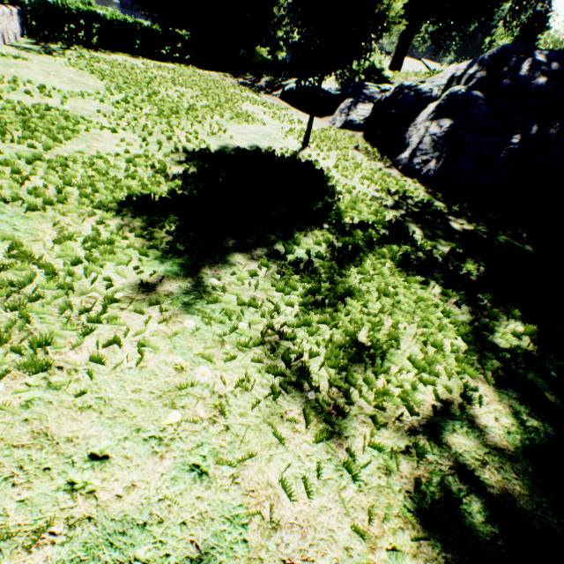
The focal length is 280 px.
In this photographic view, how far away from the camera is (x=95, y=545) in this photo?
1089 mm

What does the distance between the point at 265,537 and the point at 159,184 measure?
361 centimetres

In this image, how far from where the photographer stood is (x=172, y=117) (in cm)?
639

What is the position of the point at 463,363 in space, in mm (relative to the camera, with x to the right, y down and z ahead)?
(1407, 633, 2191)

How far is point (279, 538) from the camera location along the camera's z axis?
4.04ft

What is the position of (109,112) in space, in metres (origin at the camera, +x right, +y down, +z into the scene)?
(-3.54, -3.48, 5.79)

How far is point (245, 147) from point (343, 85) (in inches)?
332

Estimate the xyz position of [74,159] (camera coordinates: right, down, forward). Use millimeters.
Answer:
(-2622, -1542, 3562)

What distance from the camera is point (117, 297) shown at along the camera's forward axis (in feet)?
6.34

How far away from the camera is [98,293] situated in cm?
199

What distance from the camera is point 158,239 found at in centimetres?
267

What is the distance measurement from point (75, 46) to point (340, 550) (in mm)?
17485

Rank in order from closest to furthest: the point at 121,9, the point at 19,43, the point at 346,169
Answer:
1. the point at 346,169
2. the point at 19,43
3. the point at 121,9

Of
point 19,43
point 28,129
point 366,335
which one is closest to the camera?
point 366,335

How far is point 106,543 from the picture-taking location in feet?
3.62

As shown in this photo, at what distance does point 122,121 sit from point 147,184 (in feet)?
10.2

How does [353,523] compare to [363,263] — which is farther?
[363,263]

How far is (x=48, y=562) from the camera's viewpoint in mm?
1014

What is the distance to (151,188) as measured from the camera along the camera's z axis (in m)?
3.46

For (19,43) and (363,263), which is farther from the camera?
(19,43)

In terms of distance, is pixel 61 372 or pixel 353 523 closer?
pixel 353 523

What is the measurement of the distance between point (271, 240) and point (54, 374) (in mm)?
2238

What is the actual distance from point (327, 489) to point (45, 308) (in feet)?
6.17
